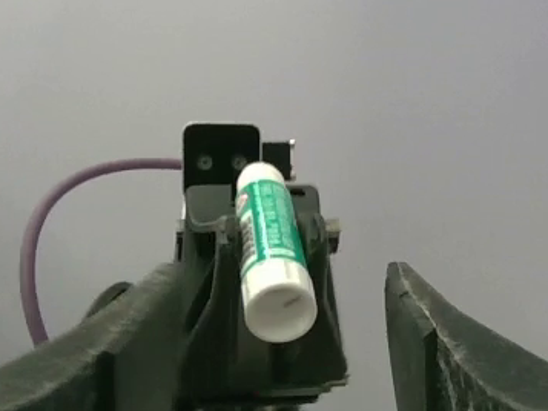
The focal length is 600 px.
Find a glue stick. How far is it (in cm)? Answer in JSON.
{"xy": [275, 282], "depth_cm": 15.2}
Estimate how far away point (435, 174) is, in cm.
68.9
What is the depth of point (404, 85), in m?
0.67
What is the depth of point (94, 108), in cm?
67.0
